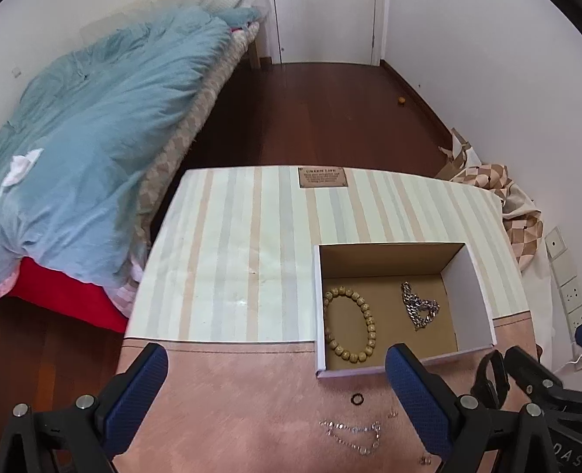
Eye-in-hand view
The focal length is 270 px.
What is the distance between the camera and point x=188, y=173?
(a) 0.953 m
(b) 0.445 m
Answer: b
For this image, is point x=200, y=393 less than 0.52 m away from the camera?
(a) Yes
(b) No
Answer: a
Range to point x=274, y=467?
(a) 0.191 m
(b) 0.293 m
(c) 0.451 m
Answer: a
Estimate the distance between the camera and point x=337, y=337.
(a) 0.269 m
(b) 0.489 m
(c) 0.149 m
Answer: a
Point x=116, y=238 is how far from the camera?
(a) 0.601 m
(b) 0.328 m
(c) 0.179 m
(d) 1.101 m
Answer: b
